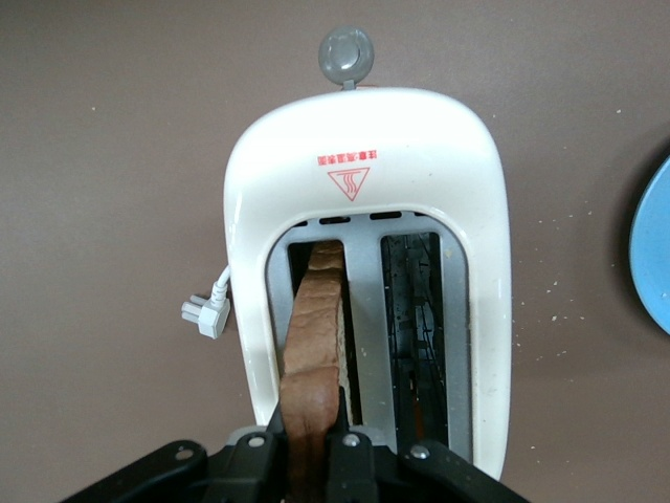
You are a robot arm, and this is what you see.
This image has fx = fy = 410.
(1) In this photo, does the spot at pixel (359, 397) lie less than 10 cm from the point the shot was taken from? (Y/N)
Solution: N
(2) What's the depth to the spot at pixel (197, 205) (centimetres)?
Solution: 34.2
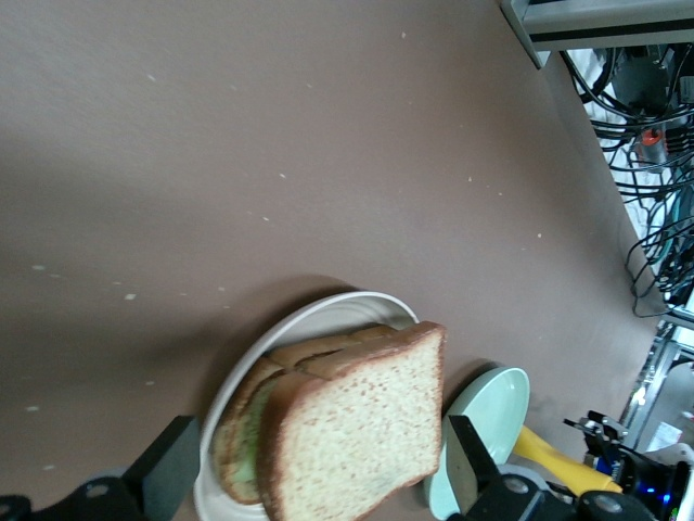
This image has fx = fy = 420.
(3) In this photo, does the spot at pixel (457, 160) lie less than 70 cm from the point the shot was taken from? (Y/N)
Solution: Y
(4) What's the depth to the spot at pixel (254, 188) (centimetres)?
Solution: 23.3
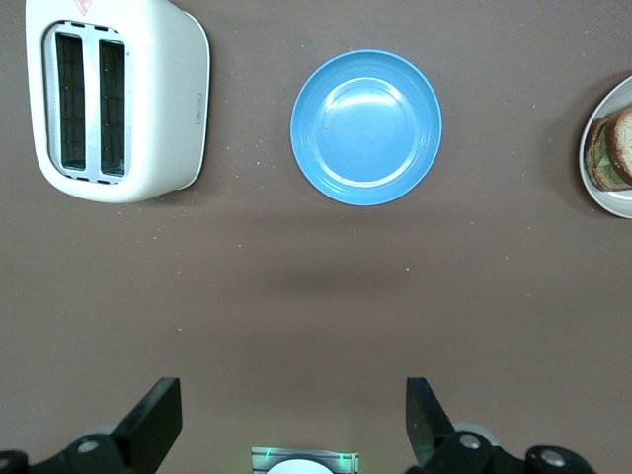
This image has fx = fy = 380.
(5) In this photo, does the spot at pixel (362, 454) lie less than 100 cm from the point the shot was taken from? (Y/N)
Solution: Y
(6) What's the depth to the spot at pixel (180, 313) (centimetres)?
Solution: 62.0
